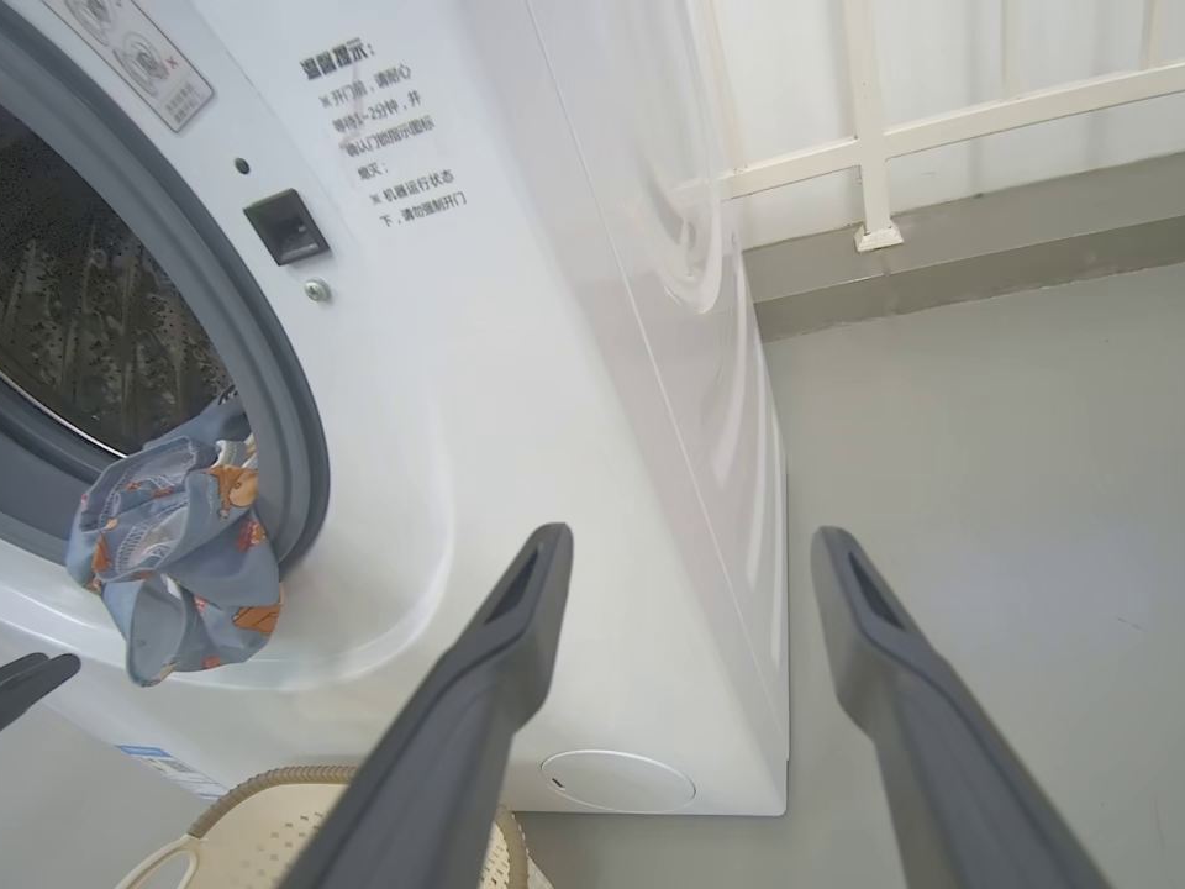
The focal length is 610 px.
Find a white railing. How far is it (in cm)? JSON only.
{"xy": [872, 136], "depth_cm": 70.1}
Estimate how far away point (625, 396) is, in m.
0.193
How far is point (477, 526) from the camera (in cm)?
22.7
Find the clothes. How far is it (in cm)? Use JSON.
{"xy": [173, 557], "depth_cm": 25.6}
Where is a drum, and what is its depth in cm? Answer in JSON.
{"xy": [33, 308], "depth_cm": 37.8}
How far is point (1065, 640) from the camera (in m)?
0.416
